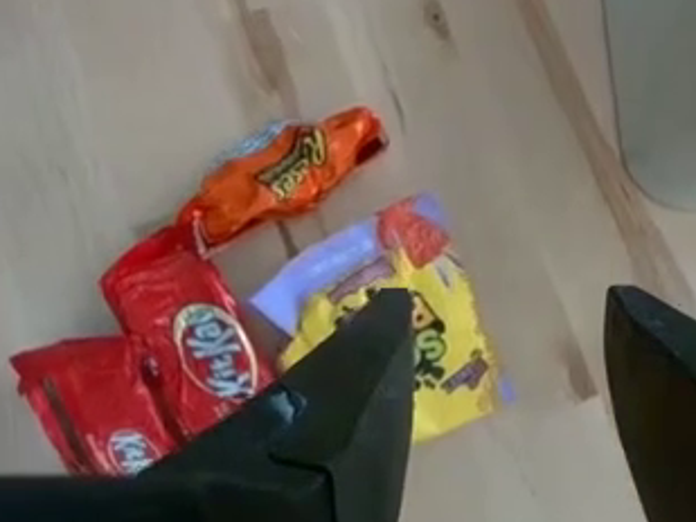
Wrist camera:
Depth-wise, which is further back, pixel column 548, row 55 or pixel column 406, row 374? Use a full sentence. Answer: Comparing pixel column 548, row 55 with pixel column 406, row 374, the object at greater depth is pixel column 548, row 55.
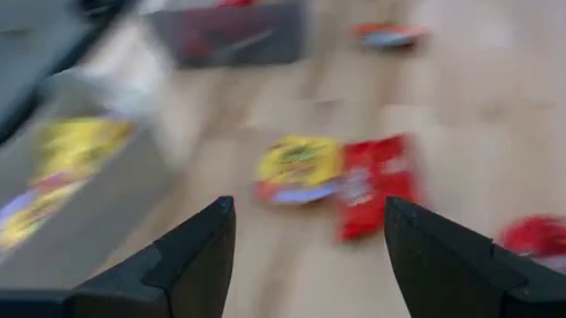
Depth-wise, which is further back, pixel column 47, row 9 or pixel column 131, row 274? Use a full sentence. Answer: Comparing pixel column 47, row 9 with pixel column 131, row 274, the object at greater depth is pixel column 47, row 9.
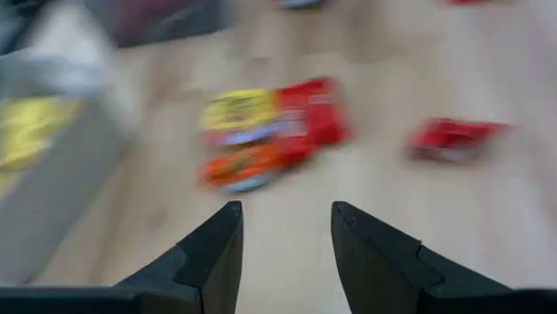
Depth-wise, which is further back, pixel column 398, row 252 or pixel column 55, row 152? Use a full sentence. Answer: Comparing pixel column 398, row 252 with pixel column 55, row 152, the object at greater depth is pixel column 55, row 152.
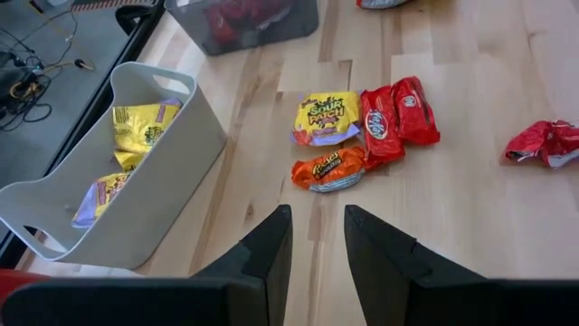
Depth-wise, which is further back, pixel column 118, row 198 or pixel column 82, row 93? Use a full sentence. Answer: Comparing pixel column 118, row 198 with pixel column 82, row 93, the object at greater depth is pixel column 82, row 93.
